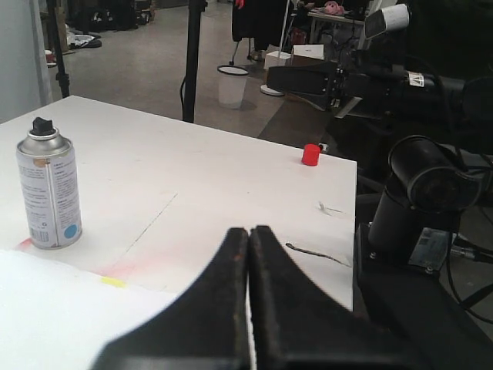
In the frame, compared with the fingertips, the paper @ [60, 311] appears lower.
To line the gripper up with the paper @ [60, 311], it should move 198 millimetres left and 214 millimetres down.
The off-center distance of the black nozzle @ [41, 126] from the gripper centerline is 223 millimetres left.
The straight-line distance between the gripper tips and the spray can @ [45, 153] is 371 millimetres.
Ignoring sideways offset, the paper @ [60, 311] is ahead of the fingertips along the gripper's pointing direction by 227 millimetres.
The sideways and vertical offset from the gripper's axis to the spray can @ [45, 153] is 219 millimetres left and 60 millimetres down.
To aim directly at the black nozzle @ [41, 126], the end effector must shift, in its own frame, down.
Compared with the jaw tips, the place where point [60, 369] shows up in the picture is lower.
